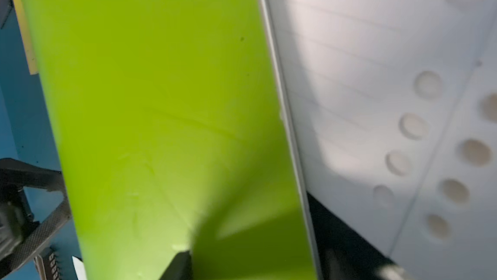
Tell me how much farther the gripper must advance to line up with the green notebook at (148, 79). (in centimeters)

About 3.1 centimeters.

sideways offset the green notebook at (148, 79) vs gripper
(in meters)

That's 0.035 meters left.

